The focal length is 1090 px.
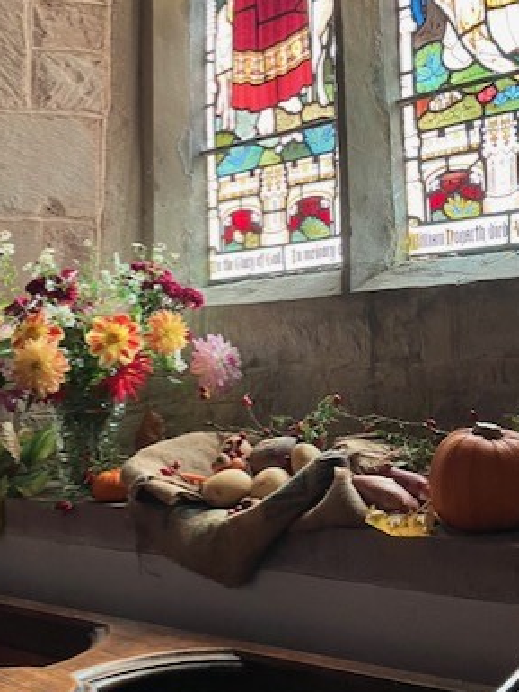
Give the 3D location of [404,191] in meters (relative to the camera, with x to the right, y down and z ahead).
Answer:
(0.38, -0.40, 2.83)

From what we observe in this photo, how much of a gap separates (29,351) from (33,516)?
0.41 metres

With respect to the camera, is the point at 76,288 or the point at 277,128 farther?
the point at 277,128

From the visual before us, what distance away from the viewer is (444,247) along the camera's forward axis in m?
2.73

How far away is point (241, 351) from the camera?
9.75 feet

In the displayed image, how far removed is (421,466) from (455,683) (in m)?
0.65

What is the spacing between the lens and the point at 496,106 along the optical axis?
2.64 m

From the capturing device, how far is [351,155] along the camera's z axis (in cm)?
281

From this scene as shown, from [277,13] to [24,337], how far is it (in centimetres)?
131

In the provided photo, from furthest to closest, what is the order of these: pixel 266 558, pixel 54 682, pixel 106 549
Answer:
pixel 106 549, pixel 266 558, pixel 54 682

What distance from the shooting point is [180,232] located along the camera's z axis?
3.27 meters

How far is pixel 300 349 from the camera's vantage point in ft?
9.31

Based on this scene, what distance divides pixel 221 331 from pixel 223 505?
902 millimetres

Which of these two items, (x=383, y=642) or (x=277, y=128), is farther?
(x=277, y=128)

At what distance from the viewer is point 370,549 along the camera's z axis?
188cm

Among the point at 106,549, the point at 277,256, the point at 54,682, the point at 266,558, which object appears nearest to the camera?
the point at 54,682

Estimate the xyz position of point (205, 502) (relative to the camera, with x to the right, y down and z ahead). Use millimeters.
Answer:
(-108, 313, 2218)

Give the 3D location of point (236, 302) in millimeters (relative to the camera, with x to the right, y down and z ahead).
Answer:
(-64, -119, 3008)

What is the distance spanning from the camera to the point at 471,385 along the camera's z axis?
2.51 m

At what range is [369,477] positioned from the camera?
6.80 feet

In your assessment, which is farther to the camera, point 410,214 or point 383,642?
point 410,214

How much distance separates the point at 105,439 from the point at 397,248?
0.89 m

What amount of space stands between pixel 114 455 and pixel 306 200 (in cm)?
88
